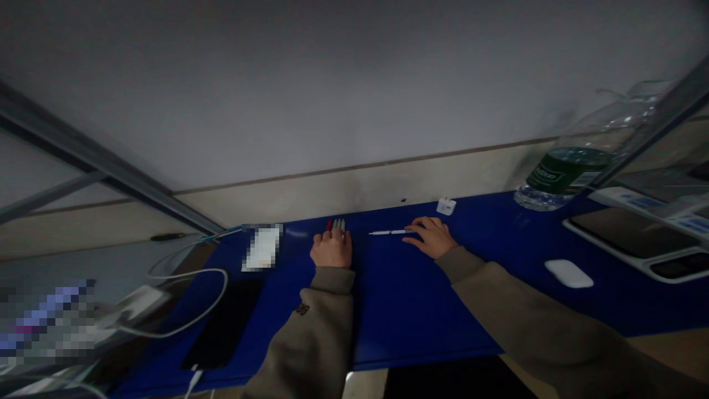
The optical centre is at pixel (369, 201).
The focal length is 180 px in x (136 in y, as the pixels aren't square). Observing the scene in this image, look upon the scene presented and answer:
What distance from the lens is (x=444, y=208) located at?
1.570ft

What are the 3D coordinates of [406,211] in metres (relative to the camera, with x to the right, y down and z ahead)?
(0.112, 0.039, 0.548)

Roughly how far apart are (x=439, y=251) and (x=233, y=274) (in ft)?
1.544

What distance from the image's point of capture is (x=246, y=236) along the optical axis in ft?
1.774

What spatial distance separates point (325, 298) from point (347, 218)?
11.20 inches

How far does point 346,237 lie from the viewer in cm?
42.1

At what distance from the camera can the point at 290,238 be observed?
49.9 cm

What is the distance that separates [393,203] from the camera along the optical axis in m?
0.542

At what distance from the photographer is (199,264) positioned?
0.469m

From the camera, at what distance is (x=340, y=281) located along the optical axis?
333mm

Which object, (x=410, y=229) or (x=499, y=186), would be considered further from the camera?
(x=499, y=186)

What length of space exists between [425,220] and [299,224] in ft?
1.186

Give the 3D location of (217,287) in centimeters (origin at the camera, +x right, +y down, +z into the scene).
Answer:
(-33.7, 25.0, 40.0)

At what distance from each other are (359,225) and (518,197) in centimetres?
43.7

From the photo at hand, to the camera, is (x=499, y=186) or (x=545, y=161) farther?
(x=499, y=186)

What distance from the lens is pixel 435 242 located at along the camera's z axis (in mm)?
364

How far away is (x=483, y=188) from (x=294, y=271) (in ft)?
1.884

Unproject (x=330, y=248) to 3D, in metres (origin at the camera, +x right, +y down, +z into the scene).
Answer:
(-0.079, 0.122, 0.358)

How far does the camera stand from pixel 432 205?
57.0 cm

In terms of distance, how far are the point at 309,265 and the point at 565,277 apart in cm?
49.2
